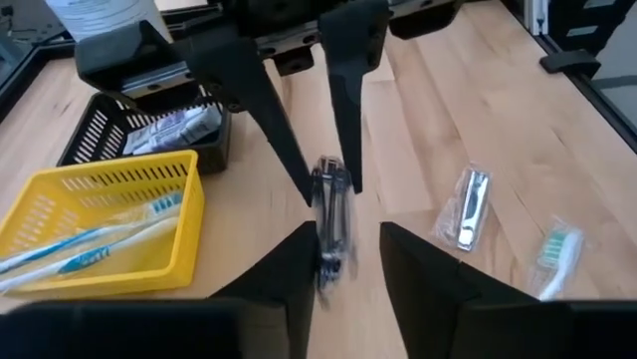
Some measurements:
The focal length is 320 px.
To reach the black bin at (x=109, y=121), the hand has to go left.
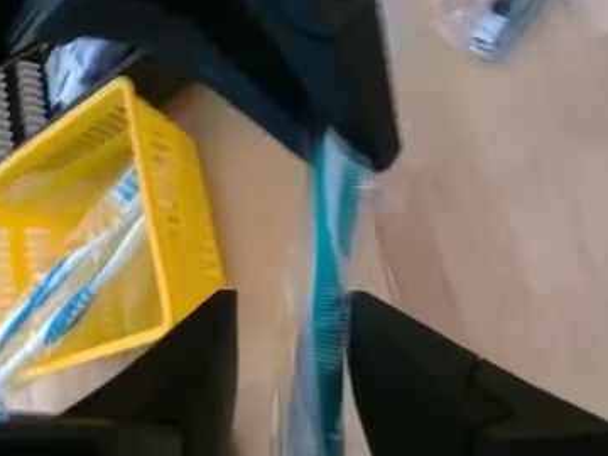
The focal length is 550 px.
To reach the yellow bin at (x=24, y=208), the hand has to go left.
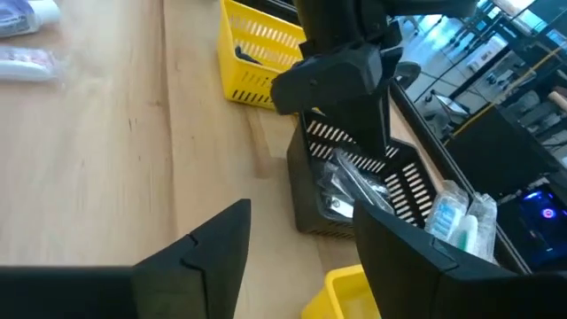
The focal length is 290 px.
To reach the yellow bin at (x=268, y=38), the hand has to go left.
